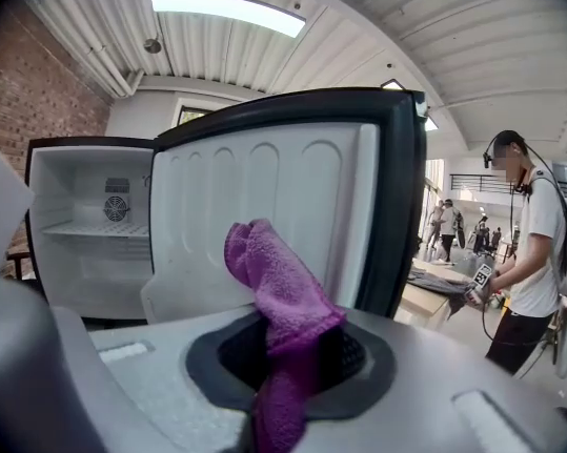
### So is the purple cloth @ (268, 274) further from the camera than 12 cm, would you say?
No

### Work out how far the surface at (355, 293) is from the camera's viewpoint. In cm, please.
11.2 cm

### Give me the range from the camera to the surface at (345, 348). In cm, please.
6.4 cm

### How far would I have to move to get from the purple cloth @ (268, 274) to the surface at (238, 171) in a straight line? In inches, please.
4.7 in

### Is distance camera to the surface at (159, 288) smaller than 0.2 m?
No

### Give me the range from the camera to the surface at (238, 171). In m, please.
0.165 m

